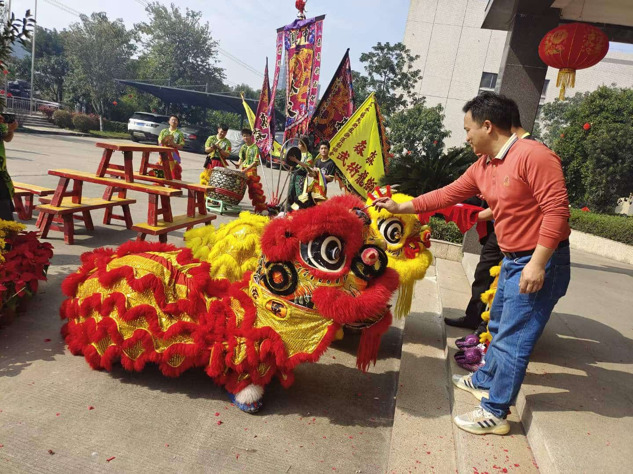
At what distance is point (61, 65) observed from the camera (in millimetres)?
32594

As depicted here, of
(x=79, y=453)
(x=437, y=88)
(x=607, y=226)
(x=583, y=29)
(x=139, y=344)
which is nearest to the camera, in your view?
(x=79, y=453)

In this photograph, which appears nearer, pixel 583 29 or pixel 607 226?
pixel 583 29

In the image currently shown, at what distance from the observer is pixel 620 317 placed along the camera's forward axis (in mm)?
4445

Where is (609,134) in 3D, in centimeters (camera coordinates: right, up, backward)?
(715, 249, -1078)

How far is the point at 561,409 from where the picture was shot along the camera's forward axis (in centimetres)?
240

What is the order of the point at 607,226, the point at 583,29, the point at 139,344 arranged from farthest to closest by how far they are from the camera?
1. the point at 607,226
2. the point at 583,29
3. the point at 139,344

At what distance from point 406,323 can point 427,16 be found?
93.0 feet

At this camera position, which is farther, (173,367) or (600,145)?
(600,145)

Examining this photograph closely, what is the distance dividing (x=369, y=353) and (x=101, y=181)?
3.97 m

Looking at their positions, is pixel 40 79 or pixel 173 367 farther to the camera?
pixel 40 79

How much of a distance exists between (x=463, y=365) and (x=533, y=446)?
2.66 ft

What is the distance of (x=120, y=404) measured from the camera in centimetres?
246

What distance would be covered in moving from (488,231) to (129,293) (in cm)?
263

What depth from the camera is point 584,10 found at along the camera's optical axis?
19.7 feet

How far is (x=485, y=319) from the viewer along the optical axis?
312cm

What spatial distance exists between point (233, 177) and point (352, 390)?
6011 millimetres

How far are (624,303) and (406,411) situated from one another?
3872 mm

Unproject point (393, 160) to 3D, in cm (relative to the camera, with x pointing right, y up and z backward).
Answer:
(143, 141, -819)

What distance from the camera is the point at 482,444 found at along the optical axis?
2.22m

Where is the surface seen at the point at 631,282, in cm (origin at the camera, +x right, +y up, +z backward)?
(465, -68, -651)

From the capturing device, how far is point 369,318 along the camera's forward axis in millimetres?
2479

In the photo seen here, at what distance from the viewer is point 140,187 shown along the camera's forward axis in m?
4.98
